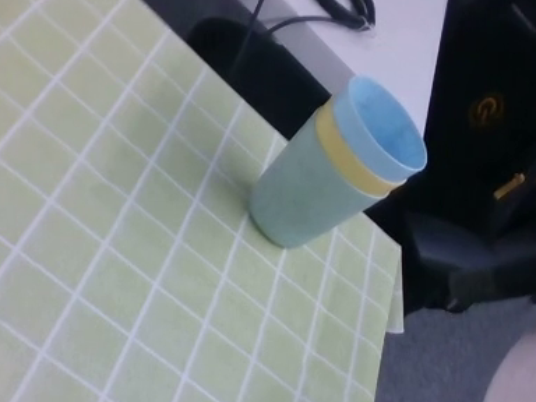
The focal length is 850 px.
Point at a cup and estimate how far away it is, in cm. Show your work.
Location: (358, 148)
Opposite edges: (265, 235), (403, 108)
Size in the image = √((403 - 265)² + (235 - 108)²) = 188 px
Actual size ≈ 12.3 cm
Depth = focal length × actual size / size in the image = 850 × 12.3 / 188 = 55.6 cm
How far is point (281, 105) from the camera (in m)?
0.885
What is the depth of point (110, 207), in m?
0.495
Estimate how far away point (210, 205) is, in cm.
56.2
